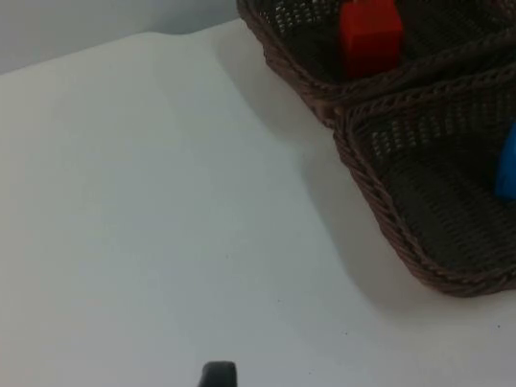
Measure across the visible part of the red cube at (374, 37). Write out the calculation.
Real size ≈ 5.6 cm
Edge pixels: (341, 40), (403, 35)
Size in pixels = √((403 − 341)² + (40 − 35)²) = 62 px
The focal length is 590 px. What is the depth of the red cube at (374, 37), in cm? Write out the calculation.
Distance from the camera = focal length × real size / size in pixels = 590 × 5.6 / 62 = 53.3 cm
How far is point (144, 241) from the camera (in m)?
0.515
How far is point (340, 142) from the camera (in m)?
0.477
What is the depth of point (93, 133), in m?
0.600
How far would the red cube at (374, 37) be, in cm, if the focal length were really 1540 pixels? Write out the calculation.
Distance from the camera = focal length × real size / size in pixels = 1540 × 5.6 / 62 = 139.1 cm
